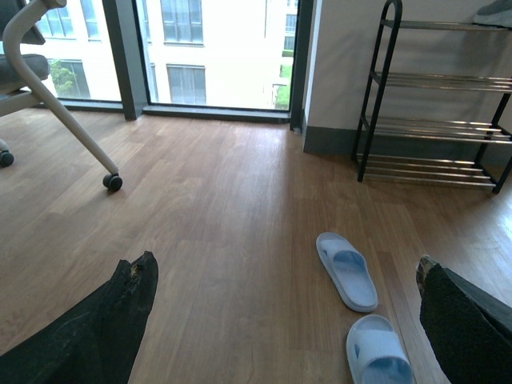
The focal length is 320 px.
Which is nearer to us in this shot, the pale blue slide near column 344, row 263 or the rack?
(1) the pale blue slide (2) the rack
(1)
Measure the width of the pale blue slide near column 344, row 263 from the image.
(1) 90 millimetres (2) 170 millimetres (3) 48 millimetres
(1)
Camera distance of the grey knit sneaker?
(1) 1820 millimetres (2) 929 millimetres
(2)
